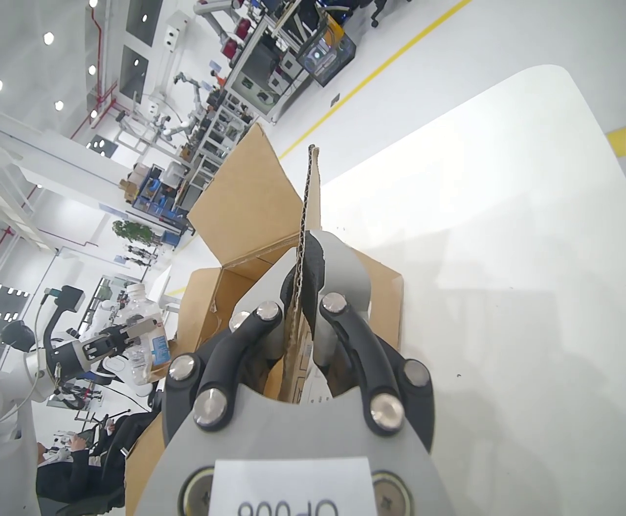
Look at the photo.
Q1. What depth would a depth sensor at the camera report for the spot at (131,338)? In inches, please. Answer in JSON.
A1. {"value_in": 15.9}

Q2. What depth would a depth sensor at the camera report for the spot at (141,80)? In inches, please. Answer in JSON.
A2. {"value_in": 217.2}

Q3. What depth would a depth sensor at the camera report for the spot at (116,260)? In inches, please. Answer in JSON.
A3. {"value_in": 237.8}

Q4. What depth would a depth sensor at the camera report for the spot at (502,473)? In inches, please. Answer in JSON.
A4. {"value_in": 7.1}

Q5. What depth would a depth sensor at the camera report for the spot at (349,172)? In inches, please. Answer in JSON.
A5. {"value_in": 20.8}

